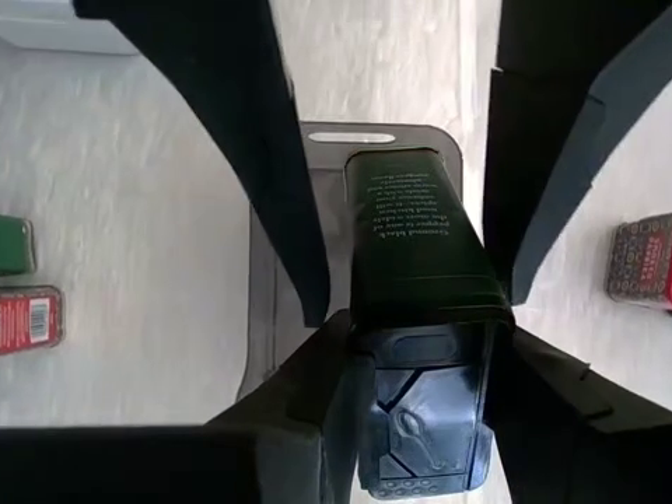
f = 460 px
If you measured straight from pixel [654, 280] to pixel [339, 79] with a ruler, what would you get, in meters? About 0.28 m.
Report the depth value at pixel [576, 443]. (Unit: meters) It's roughly 0.06 m from the lens.
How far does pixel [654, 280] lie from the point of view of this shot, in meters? Estimated at 0.30 m.
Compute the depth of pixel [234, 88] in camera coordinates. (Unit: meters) Approximately 0.07 m.
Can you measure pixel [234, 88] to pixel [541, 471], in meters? They're about 0.08 m apart.
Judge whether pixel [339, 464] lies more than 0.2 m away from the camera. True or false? False.
